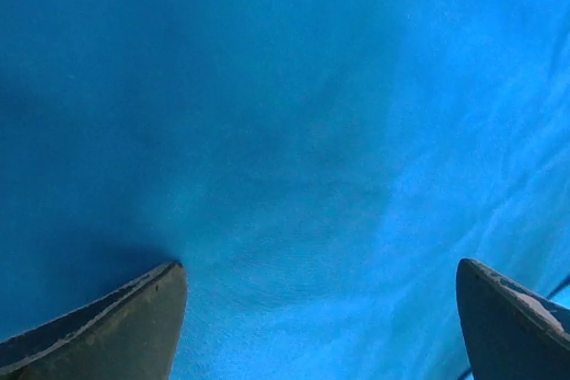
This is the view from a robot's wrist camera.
**Question:** How much more must the gripper move forward for its fingers to be level with the napkin located at x=290, y=113, in millimetres? Answer in a sentence.
**Answer:** It's 41mm.

**Question:** Gripper aimed at the napkin located at x=290, y=113, within 10mm? Answer yes or no.
**Answer:** no

